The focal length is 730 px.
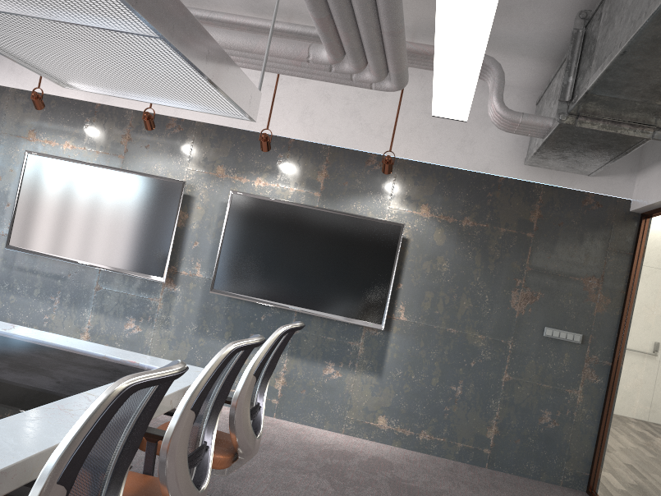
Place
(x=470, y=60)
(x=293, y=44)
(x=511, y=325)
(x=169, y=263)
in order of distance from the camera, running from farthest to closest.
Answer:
(x=169, y=263) → (x=511, y=325) → (x=293, y=44) → (x=470, y=60)

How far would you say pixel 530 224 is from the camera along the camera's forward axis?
6405mm

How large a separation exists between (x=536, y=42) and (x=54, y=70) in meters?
3.31

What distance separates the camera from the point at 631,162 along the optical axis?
631 cm

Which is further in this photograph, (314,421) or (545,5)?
(314,421)

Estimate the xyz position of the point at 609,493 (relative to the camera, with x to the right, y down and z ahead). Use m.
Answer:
(2.18, 1.91, 5.68)

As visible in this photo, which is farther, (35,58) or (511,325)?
(511,325)

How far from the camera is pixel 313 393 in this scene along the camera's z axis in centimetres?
659

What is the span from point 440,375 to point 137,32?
14.1 ft

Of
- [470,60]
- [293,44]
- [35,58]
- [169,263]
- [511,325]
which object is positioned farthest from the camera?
[169,263]

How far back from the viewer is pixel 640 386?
5.48 metres

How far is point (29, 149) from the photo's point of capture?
7049 millimetres

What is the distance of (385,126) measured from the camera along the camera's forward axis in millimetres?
6606

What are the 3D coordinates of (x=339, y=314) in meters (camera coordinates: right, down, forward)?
(0.08, 0.59, 6.46)

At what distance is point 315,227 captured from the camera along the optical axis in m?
6.52

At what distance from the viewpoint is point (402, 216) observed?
6.55 m

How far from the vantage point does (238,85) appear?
4227 millimetres

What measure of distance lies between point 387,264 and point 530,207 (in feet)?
4.44

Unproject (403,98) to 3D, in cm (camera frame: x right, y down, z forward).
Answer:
(66, -136, 660)

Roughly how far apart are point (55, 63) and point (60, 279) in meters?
3.18

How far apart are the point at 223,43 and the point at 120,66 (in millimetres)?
1169

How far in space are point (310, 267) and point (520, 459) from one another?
2480 millimetres

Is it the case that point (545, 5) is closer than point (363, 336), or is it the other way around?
point (545, 5)
